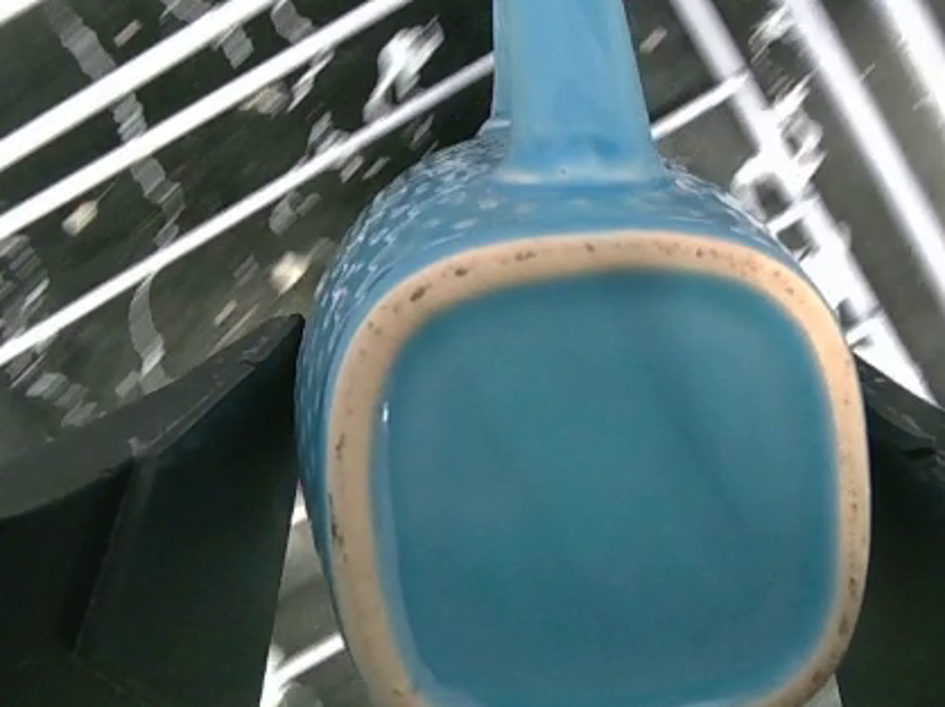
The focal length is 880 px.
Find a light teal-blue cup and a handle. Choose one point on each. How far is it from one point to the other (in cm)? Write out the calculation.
Light teal-blue cup: pixel (584, 466), depth ≈ 7.9 cm
Handle: pixel (570, 91), depth ≈ 10.0 cm
Difference across the image ≈ 3.7 cm
Depth difference = 10.0 - 7.9 = 2.1 cm
Straight-line distance = √(difference across the image² + depth difference²) = √(3.7² + 2.1²) = 4.3 cm
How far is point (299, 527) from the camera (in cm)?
20.7
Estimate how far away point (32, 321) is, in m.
0.201
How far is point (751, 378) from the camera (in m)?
0.080
